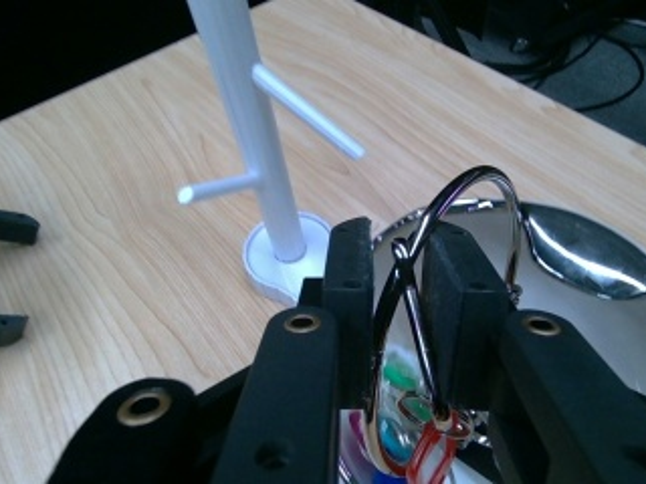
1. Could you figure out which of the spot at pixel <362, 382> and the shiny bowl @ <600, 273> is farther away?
Probably the shiny bowl @ <600, 273>.
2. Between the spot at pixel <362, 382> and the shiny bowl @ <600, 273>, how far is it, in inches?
Just about 3.4 inches.
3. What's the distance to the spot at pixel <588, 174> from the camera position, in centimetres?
The spot at pixel <588, 174> sits about 29.3 centimetres away.
